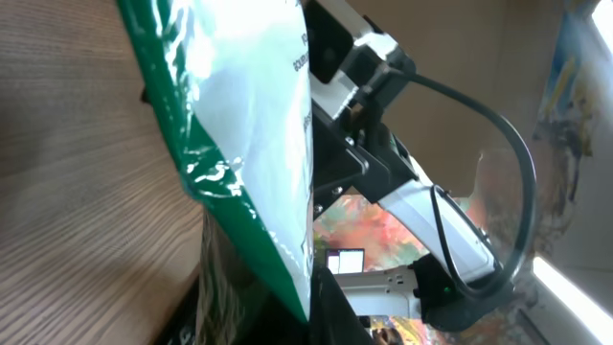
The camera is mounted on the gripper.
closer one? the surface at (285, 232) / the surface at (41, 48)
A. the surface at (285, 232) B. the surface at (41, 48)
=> A
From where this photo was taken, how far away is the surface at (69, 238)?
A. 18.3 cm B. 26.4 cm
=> B
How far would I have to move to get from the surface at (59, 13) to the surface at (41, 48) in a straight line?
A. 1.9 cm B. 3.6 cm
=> B
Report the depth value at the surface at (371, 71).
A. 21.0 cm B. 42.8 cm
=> A
